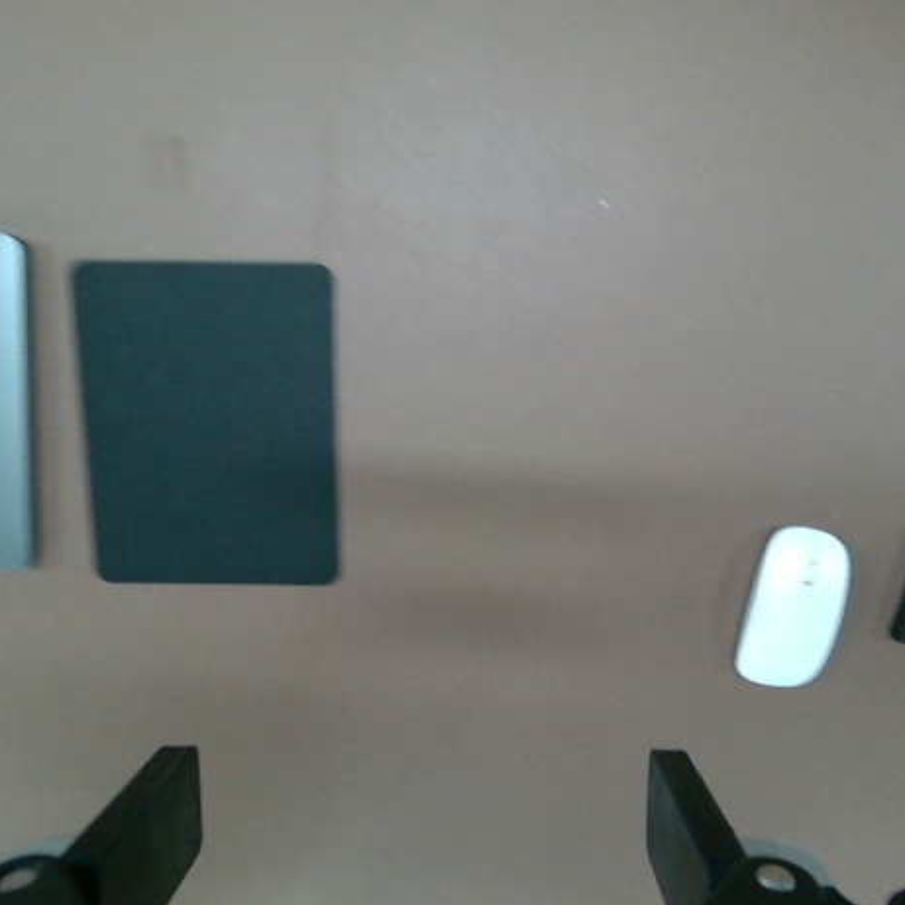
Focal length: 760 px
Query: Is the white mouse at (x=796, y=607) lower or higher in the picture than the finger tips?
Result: higher
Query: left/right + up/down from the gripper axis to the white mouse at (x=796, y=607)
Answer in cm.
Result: right 22.3, down 5.2
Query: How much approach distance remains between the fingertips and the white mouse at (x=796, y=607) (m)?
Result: 0.333
